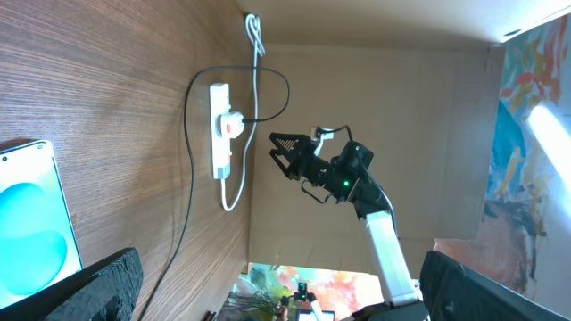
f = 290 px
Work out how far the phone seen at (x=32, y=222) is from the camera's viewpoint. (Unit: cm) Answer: 22
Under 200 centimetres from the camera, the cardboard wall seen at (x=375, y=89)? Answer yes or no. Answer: yes
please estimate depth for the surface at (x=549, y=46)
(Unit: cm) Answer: 219
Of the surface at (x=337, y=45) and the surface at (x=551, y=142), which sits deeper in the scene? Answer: surface at (x=551, y=142)
